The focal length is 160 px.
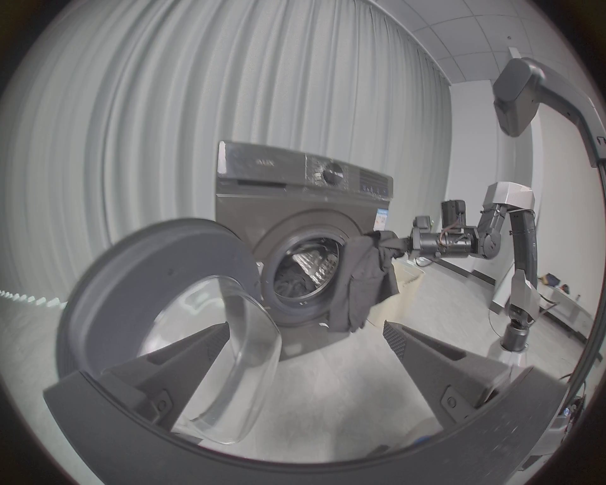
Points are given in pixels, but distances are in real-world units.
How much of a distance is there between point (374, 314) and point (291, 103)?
135.2cm

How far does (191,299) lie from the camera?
18.3 cm

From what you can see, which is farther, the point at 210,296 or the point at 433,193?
the point at 433,193

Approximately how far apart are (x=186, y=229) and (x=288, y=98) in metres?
0.996

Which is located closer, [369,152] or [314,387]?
[314,387]

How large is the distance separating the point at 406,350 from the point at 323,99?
4.058 feet

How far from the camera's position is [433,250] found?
0.979 ft

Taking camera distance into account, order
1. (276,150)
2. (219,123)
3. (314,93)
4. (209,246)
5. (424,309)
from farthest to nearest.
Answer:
(424,309)
(314,93)
(219,123)
(276,150)
(209,246)

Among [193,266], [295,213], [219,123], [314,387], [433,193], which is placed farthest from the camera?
[433,193]

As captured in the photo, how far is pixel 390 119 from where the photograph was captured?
109.0cm

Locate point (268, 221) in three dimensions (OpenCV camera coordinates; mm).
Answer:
(-89, -51, 419)

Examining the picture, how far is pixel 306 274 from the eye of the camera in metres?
0.899

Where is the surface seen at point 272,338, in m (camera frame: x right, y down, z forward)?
(-0.066, 0.213, 0.324)

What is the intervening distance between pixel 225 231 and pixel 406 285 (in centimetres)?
98.2

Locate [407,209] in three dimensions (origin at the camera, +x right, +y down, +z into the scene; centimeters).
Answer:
(110.4, -33.4, 153.6)

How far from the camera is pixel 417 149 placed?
4.379 ft

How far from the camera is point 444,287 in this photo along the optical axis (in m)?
1.447

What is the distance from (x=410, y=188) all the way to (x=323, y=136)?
113.1 centimetres

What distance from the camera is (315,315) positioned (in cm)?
62.4

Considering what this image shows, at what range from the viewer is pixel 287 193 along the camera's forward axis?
0.410 m

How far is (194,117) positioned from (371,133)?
1181mm

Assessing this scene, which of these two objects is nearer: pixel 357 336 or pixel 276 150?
pixel 276 150

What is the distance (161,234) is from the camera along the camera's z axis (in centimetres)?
14.2
